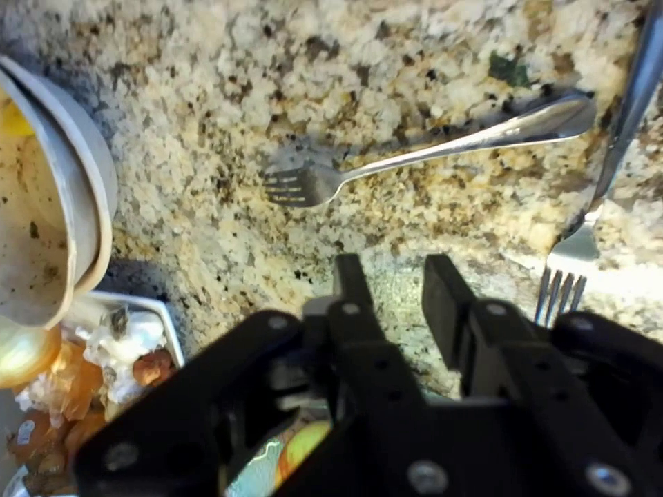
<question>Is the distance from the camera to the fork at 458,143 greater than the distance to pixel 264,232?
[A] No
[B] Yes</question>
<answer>[A]</answer>
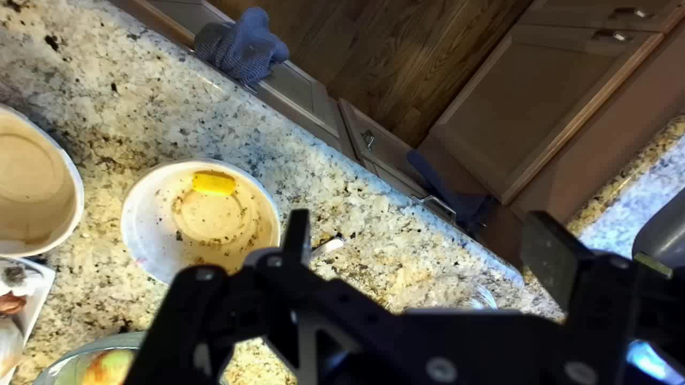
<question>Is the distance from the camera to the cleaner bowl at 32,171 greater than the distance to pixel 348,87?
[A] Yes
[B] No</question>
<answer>[B]</answer>
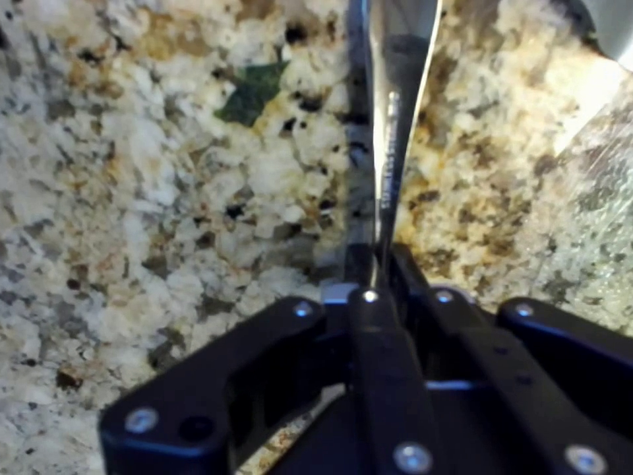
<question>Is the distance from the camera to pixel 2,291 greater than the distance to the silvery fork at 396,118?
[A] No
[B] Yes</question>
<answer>[B]</answer>
